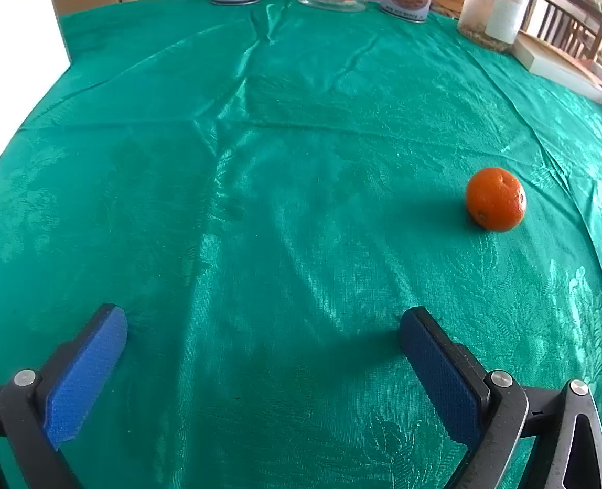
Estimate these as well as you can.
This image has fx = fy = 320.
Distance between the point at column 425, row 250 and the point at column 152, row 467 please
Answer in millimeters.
138 millimeters

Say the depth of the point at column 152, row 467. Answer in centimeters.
8.2 centimeters

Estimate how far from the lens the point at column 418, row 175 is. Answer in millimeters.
164 millimeters

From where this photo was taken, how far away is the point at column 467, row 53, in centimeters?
28.2 centimeters

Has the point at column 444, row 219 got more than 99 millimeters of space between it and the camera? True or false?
true

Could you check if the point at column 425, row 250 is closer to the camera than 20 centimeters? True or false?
true

